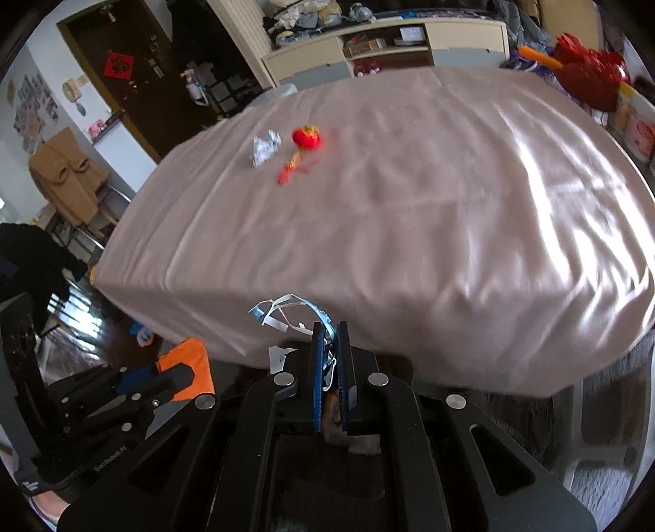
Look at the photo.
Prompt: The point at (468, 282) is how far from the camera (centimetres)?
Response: About 14.6 cm

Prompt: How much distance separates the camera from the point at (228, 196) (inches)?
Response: About 12.1 in

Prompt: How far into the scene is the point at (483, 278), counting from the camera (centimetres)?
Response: About 14.3 cm

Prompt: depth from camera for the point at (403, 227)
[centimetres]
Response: About 18.6 cm

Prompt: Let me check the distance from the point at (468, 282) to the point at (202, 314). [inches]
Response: About 11.6 in

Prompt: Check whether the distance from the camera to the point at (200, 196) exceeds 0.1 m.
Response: Yep

